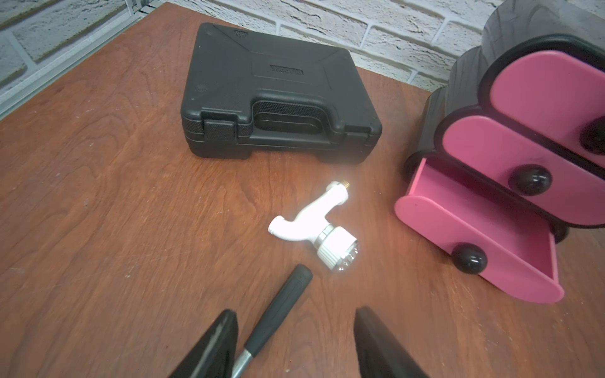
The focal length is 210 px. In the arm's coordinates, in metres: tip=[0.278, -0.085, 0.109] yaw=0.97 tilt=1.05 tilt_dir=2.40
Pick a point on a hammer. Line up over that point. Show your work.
Hammer: pixel (281, 304)
Going straight down, the gripper lands at: (270, 323)
Gap right in the image ~ 0.009 m
Gap up in the image ~ 0.013 m
Image right, in the arm's axes = (cos(yaw), sin(yaw)) = (cos(0.97), sin(0.97)) = (0.565, 0.825)
Image up, in the arm's axes = (-sin(yaw), cos(yaw)) = (-0.825, 0.565)
Move = gap right * image right + gap up * image up = 0.009 * (0.565, 0.825) + 0.013 * (-0.825, 0.565) = (-0.006, 0.015) m
New position = tip + move = (0.278, -0.085) + (-0.006, 0.015) = (0.272, -0.070) m
Distance to move = sqrt((-0.006)**2 + 0.015**2) = 0.016 m
Lined up before moving (within 0.02 m)? 0.016 < 0.02, so yes
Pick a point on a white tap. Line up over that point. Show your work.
White tap: pixel (314, 226)
Going straight down, the gripper lands at: (270, 323)
Gap right in the image ~ 0.038 m
Gap up in the image ~ 0.079 m
Image right, in the arm's axes = (cos(yaw), sin(yaw)) = (cos(0.97), sin(0.97)) = (0.565, 0.825)
Image up, in the arm's axes = (-sin(yaw), cos(yaw)) = (-0.825, 0.565)
Move = gap right * image right + gap up * image up = 0.038 * (0.565, 0.825) + 0.079 * (-0.825, 0.565) = (-0.044, 0.076) m
New position = tip + move = (0.278, -0.085) + (-0.044, 0.076) = (0.234, -0.009) m
Distance to move = sqrt((-0.044)**2 + 0.076**2) = 0.088 m
Lined up before moving (within 0.02 m)? 0.088 >= 0.02, so no
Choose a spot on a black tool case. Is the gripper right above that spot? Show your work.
Black tool case: pixel (279, 88)
Going straight down, the gripper lands at: (270, 323)
Gap right in the image ~ -0.012 m (as if seen from straight overhead; perspective puts the point's pixel right of the landing spot)
Gap up in the image ~ 0.226 m
Image right, in the arm's axes = (cos(yaw), sin(yaw)) = (cos(0.97), sin(0.97)) = (0.565, 0.825)
Image up, in the arm's axes = (-sin(yaw), cos(yaw)) = (-0.825, 0.565)
Move = gap right * image right + gap up * image up = -0.012 * (0.565, 0.825) + 0.226 * (-0.825, 0.565) = (-0.193, 0.118) m
New position = tip + move = (0.278, -0.085) + (-0.193, 0.118) = (0.085, 0.033) m
Distance to move = sqrt((-0.193)**2 + 0.118**2) = 0.226 m
Lined up (within 0.02 m)? 0.226 >= 0.02, so no
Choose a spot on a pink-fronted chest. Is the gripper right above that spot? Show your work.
Pink-fronted chest: pixel (540, 97)
Going straight down, the gripper lands at: (270, 323)
Gap right in the image ~ 0.201 m
Gap up in the image ~ 0.152 m
Image right, in the arm's axes = (cos(yaw), sin(yaw)) = (cos(0.97), sin(0.97)) = (0.565, 0.825)
Image up, in the arm's axes = (-sin(yaw), cos(yaw)) = (-0.825, 0.565)
Move = gap right * image right + gap up * image up = 0.201 * (0.565, 0.825) + 0.152 * (-0.825, 0.565) = (-0.012, 0.252) m
New position = tip + move = (0.278, -0.085) + (-0.012, 0.252) = (0.266, 0.167) m
Distance to move = sqrt((-0.012)**2 + 0.252**2) = 0.252 m
Lined up (within 0.02 m)? 0.252 >= 0.02, so no
